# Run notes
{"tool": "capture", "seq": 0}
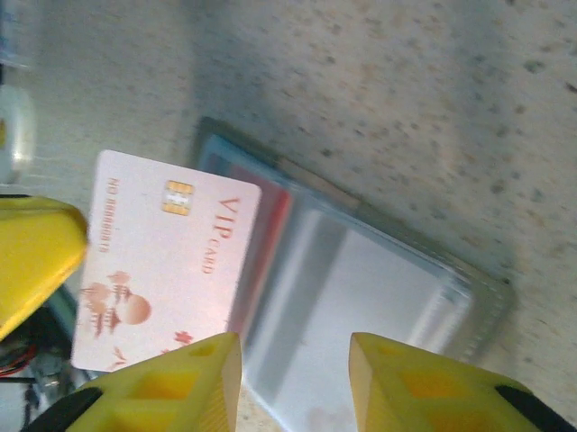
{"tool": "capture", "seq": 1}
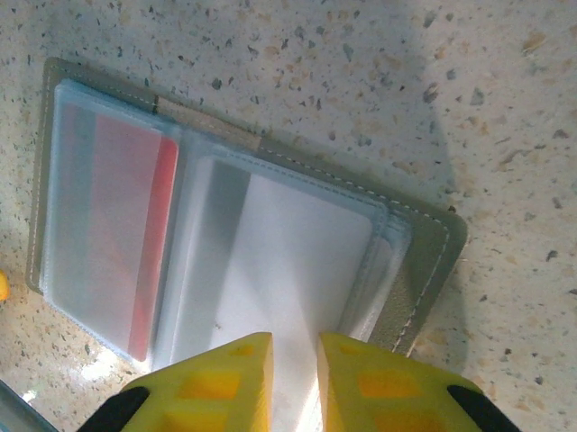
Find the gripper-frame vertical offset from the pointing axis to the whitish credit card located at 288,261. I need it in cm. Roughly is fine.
2cm up

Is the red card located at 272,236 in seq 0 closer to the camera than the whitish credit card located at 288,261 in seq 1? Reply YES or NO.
NO

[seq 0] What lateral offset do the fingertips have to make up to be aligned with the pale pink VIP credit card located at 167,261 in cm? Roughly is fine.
5cm to the left

